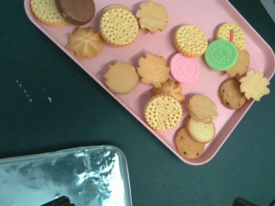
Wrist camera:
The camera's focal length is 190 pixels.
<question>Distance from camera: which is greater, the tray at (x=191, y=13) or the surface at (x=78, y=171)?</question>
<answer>The tray at (x=191, y=13) is further away.</answer>
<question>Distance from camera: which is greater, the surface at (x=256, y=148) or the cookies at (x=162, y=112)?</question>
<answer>The surface at (x=256, y=148) is further away.</answer>
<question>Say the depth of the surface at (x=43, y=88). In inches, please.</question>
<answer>Its depth is about 9.1 inches.</answer>
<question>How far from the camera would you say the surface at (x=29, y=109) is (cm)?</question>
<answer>Roughly 22.5 centimetres from the viewpoint.</answer>
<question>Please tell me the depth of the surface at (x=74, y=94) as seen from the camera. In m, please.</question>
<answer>Somewhere near 0.234 metres.</answer>
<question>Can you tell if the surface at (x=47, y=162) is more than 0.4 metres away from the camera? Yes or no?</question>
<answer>no</answer>
